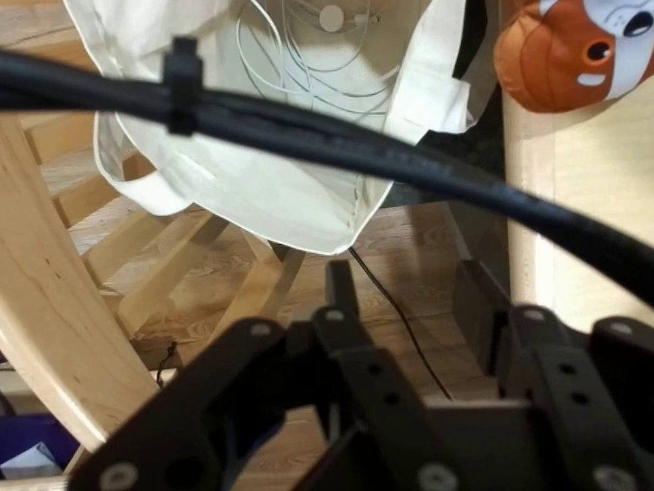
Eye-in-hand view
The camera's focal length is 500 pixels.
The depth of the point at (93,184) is 36.0 cm.
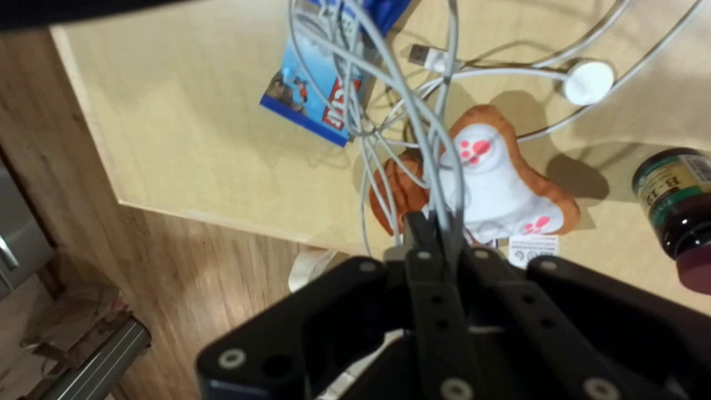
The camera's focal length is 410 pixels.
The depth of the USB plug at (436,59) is 27.5 cm.
